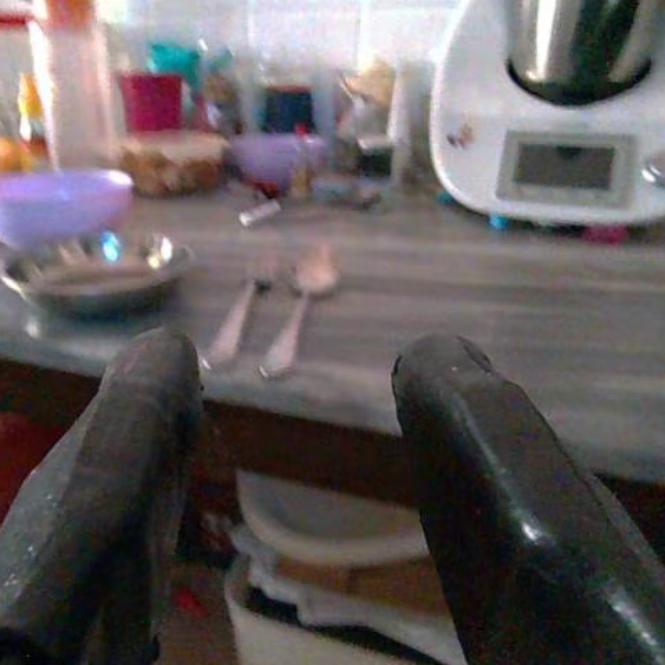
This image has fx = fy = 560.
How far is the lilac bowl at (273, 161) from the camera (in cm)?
82.1
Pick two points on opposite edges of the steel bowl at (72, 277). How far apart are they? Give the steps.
Physical span ≈ 12.5 cm
Opposite edges: (9, 288), (191, 259)
Span in the image = √((191 − 9)² + (288 − 259)²) = 184 px
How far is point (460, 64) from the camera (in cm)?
64.1
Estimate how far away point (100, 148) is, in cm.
67.3
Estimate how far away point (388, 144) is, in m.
0.788
